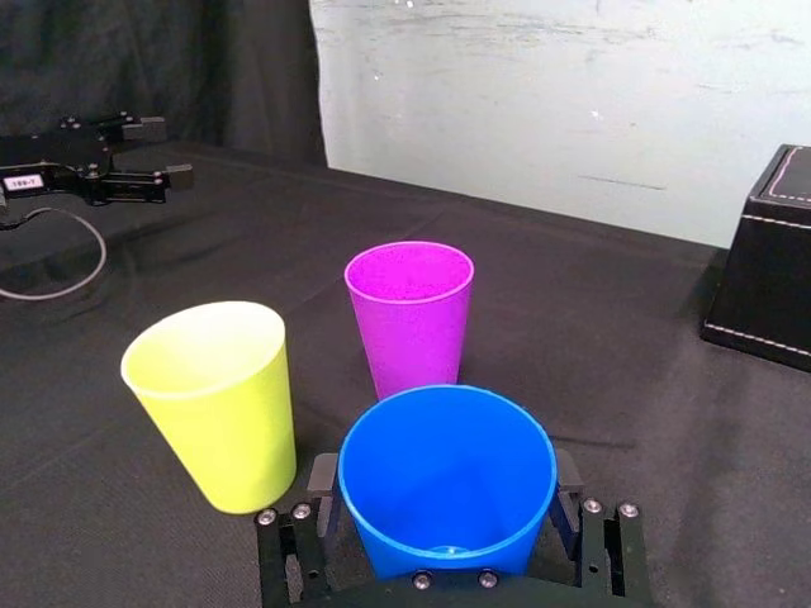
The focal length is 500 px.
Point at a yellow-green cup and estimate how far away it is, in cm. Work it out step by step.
Position in the image: (207, 370)
Edge pixels: (177, 313), (292, 477)
Apparent size = √((292 − 177)² + (477 − 313)²) = 200 px
Actual size ≈ 9.2 cm
Distance = focal length × actual size ÷ apparent size = 500 × 9.2 ÷ 200 = 23.0 cm
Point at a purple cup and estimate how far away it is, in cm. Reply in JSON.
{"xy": [409, 285], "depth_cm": 28.5}
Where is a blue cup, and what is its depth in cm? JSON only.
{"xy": [449, 469], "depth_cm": 18.6}
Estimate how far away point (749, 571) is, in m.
0.20
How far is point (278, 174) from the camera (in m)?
0.66
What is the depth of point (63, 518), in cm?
22.9
